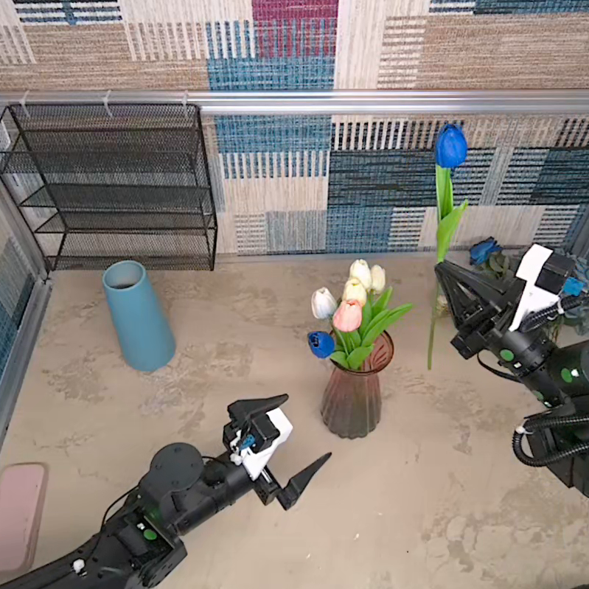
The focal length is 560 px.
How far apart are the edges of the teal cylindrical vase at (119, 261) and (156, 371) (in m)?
0.23
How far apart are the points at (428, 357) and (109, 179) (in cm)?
73.8
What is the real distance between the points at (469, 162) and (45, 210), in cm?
86.9
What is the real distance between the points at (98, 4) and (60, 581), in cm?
79.4
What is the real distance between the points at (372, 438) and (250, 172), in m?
0.57
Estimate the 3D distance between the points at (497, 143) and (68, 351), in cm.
92.9
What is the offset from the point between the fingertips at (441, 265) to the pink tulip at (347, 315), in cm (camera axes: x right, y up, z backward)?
-10.5, -6.0, -6.4
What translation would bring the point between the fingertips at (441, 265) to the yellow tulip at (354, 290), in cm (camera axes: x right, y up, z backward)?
-9.5, -2.6, -7.8
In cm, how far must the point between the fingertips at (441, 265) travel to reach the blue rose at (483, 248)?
58.1
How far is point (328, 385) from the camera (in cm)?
94.6
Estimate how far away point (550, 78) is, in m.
0.98
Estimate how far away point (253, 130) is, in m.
1.05
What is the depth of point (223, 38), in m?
0.90
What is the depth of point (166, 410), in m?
1.00
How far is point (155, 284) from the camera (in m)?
1.20
